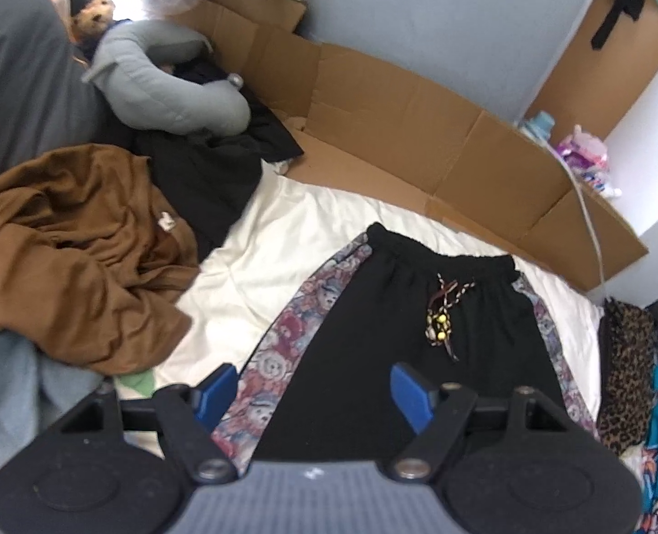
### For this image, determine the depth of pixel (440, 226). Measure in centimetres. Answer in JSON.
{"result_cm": 59.1}

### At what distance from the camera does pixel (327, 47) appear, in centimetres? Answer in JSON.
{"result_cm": 49.5}

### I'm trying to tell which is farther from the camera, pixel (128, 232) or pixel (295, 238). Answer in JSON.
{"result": "pixel (295, 238)"}

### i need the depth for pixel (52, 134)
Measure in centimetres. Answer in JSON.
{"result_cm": 30.6}

